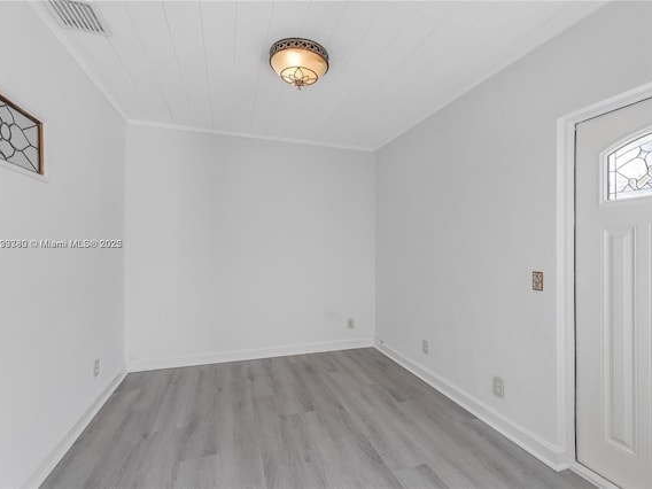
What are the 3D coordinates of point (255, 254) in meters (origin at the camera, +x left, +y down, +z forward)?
(0.80, 0.11, 3.72)

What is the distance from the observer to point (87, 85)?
95.5 inches

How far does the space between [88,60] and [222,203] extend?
1637 mm

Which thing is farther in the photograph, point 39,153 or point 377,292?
point 377,292

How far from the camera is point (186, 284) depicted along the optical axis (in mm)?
3500

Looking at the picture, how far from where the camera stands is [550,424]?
1816 mm

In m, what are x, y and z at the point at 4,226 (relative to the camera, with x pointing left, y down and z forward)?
(1.48, -0.08, 1.56)

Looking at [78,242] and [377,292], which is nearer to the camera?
[78,242]

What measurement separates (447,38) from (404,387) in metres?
2.72

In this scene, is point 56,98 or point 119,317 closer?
point 56,98

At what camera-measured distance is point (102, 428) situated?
7.58ft

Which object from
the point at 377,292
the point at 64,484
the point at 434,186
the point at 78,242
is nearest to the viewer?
the point at 64,484

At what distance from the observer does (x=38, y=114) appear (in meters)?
1.82

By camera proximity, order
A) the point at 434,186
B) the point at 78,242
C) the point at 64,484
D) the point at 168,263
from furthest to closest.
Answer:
the point at 168,263
the point at 434,186
the point at 78,242
the point at 64,484

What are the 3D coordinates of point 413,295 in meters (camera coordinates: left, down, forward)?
(-0.91, 0.52, 3.23)

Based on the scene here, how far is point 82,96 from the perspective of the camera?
92.1 inches

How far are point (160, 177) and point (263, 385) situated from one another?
7.71 ft

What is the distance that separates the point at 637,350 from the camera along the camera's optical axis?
1488mm

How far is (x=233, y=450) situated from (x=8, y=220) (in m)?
1.74

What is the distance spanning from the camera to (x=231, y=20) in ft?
5.86

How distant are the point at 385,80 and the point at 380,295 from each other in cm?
245

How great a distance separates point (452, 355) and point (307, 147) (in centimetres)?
277

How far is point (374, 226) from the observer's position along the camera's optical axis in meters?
4.12
